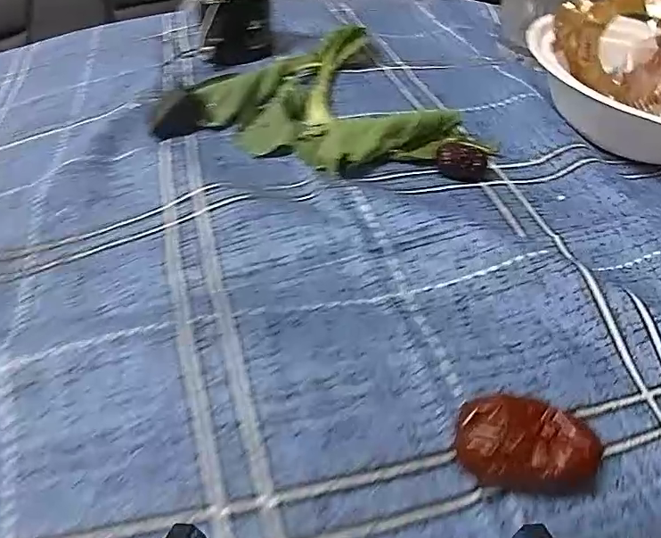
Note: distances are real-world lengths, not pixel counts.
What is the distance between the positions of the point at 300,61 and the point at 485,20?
8.80 inches

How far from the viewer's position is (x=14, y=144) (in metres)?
0.325

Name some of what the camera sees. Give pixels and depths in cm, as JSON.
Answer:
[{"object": "worktop", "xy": [96, 342], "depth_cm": 18.9}]

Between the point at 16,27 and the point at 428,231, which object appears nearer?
the point at 428,231

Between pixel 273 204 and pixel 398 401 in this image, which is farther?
pixel 273 204

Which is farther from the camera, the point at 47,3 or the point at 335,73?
the point at 47,3

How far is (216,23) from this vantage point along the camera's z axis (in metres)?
0.370

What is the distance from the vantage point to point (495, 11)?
0.496m

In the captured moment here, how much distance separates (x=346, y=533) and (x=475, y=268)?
0.115 metres

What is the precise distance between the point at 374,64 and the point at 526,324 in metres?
0.259

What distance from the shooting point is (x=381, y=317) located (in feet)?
0.639

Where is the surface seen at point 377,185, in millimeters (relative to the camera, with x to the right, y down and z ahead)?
(22, -41, 264)

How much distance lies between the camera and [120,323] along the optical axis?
195mm

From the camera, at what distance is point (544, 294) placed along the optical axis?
199 millimetres

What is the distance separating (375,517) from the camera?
14.1cm

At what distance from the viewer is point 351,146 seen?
0.268m

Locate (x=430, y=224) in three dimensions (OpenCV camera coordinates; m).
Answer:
(0.040, -0.019, 0.222)

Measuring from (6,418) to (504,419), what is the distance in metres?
0.166
